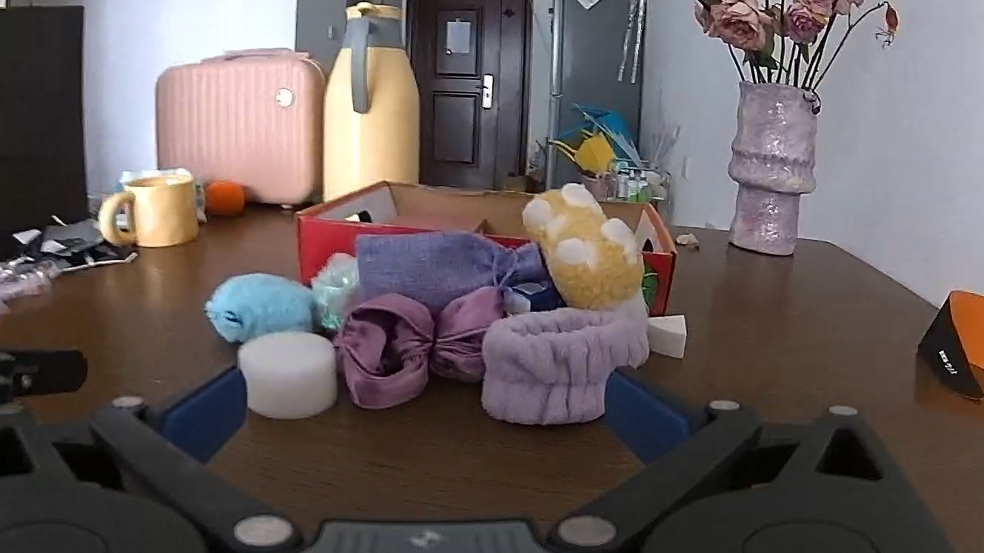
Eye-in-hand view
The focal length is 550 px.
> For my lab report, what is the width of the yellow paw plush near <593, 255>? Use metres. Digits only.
0.057
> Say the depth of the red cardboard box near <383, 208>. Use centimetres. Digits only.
66.7
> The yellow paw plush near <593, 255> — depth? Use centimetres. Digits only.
33.1
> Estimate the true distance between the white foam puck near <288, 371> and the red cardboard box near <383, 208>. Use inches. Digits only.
15.2
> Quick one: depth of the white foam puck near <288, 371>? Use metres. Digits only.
0.300
